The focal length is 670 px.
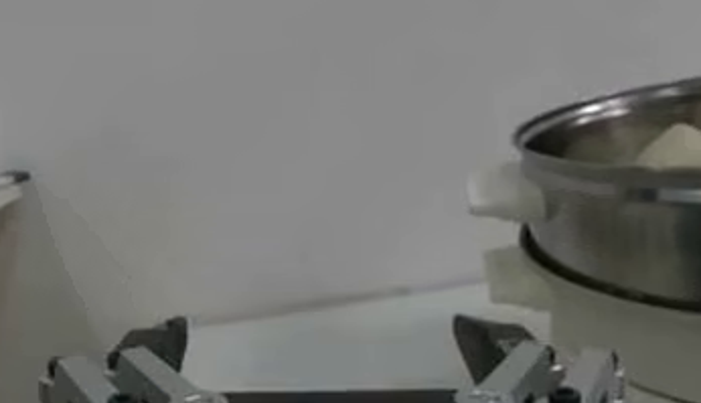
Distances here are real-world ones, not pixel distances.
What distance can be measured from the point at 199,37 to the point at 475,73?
0.304 metres

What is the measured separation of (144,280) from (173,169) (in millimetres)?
142

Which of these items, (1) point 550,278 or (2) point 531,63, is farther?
(2) point 531,63

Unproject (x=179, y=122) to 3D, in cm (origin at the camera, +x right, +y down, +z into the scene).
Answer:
(-19.4, -8.9, 73.5)

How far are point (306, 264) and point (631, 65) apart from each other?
1.375ft

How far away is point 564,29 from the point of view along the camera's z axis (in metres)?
0.728

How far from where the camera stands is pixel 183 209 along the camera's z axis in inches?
29.98

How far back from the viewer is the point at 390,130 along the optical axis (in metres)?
0.749

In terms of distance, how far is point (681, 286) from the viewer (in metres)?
0.344

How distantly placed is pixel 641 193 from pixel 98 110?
584 millimetres

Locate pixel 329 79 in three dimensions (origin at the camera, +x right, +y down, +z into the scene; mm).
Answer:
(-25, -134, 731)

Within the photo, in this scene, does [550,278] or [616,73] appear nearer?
[550,278]

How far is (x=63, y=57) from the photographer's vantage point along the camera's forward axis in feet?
2.331

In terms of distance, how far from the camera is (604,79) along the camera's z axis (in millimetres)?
744

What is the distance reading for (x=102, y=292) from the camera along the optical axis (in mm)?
784

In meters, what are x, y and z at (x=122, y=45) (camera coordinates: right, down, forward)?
(-0.253, -0.173, 0.711)

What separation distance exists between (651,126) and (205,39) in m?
0.446

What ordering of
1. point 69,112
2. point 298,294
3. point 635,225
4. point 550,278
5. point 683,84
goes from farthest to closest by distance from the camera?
point 298,294, point 69,112, point 683,84, point 550,278, point 635,225

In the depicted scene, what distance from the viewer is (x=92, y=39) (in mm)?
707

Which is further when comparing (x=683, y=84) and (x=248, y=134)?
(x=248, y=134)

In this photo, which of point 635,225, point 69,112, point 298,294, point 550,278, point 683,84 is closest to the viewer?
point 635,225

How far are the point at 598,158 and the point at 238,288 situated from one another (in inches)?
17.23

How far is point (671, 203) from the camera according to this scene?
33.3 cm
